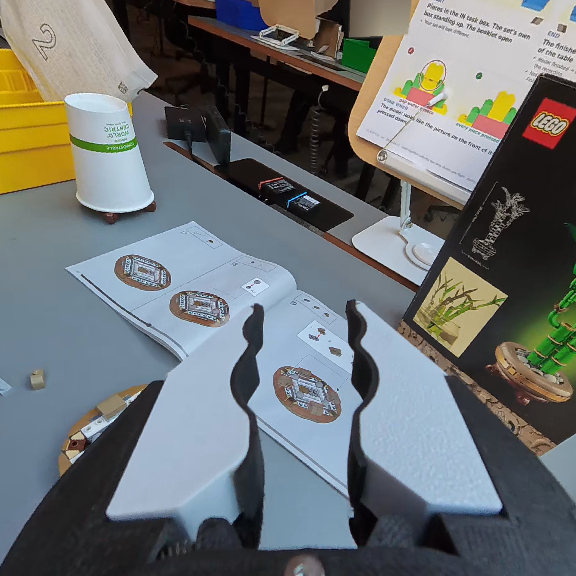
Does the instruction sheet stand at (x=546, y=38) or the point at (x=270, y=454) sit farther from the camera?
The instruction sheet stand at (x=546, y=38)
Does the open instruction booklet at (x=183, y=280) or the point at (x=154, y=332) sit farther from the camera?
The open instruction booklet at (x=183, y=280)
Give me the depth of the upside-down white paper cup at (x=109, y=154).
Roughly 44.3 cm
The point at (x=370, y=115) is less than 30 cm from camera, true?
No
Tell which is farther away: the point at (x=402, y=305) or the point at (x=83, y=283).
The point at (x=402, y=305)
